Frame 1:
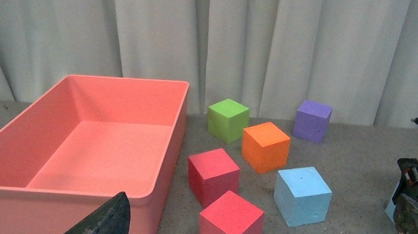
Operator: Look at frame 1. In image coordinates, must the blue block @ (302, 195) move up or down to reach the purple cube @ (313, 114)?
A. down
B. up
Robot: B
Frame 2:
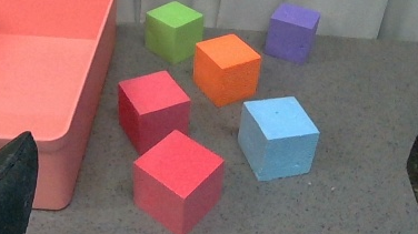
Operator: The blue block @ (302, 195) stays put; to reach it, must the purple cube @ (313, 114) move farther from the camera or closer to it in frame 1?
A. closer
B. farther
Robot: A
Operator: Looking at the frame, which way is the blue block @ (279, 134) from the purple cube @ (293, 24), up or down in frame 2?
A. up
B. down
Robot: B
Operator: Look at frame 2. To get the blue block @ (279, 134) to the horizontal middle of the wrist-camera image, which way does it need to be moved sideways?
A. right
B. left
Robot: B
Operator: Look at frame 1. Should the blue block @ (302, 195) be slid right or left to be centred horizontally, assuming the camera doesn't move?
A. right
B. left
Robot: B
